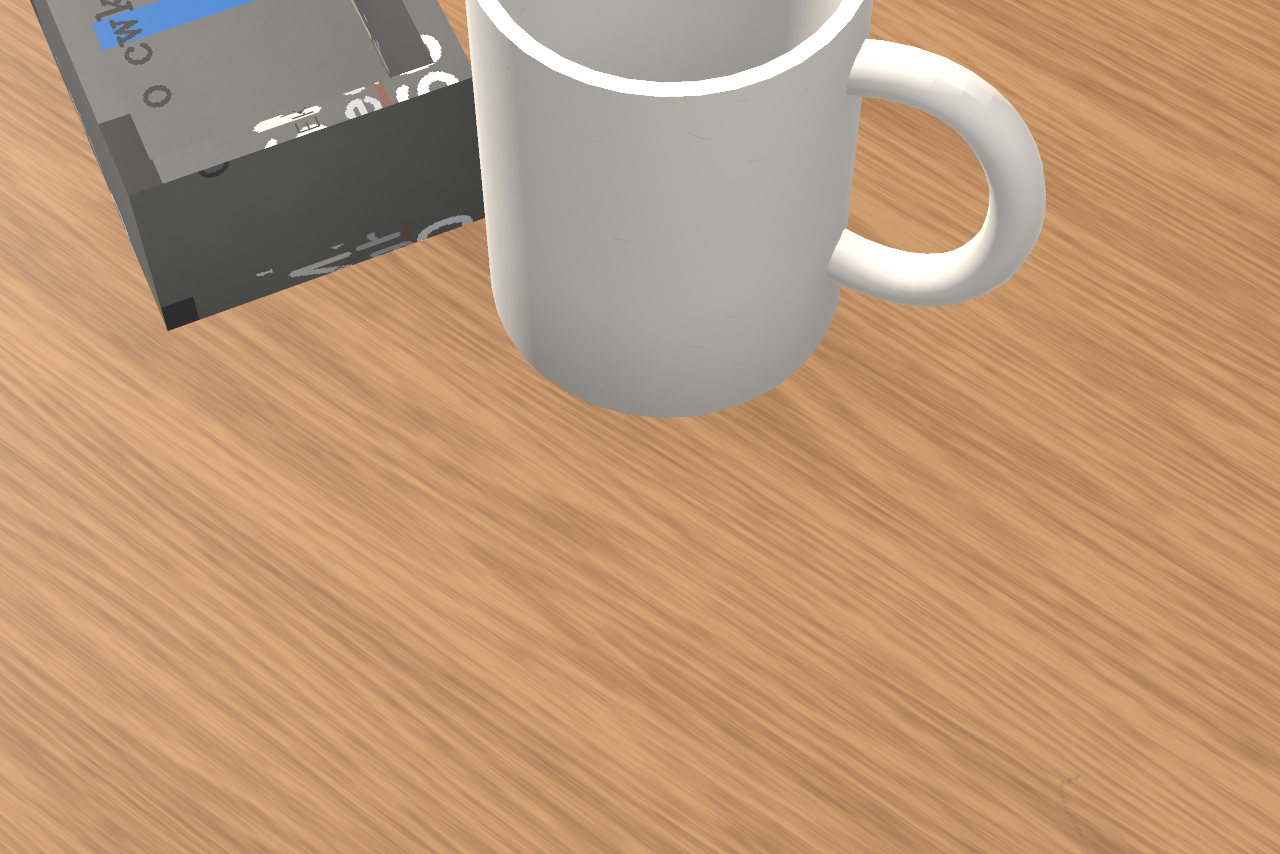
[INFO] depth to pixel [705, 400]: 49.4cm
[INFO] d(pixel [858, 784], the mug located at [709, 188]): 11.0cm
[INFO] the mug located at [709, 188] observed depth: 43.5cm
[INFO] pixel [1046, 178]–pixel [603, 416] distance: 10.7cm
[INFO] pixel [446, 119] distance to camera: 49.1cm
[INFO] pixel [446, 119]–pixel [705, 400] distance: 7.3cm
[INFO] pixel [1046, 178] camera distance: 52.7cm
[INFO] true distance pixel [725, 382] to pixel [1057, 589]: 7.4cm
